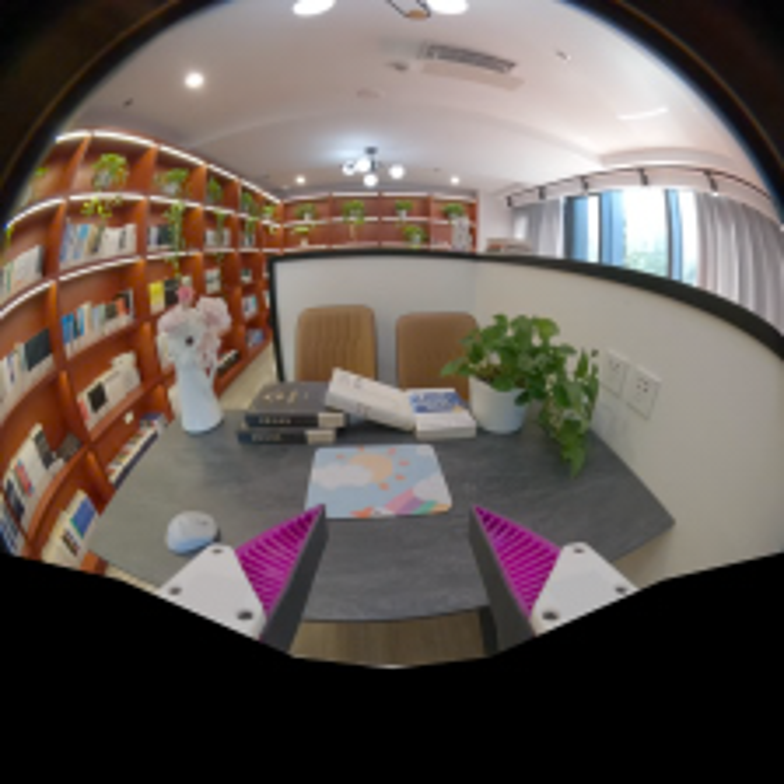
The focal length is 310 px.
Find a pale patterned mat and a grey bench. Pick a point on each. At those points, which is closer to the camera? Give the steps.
Pale patterned mat: at (379, 481), depth ≈ 56.0 cm
Grey bench: at (211, 491), depth ≈ 50.2 cm
Depths: 50.2 < 56.0
Closer: grey bench
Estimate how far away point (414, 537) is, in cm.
44.2
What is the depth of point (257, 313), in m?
3.802
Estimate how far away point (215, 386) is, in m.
2.504
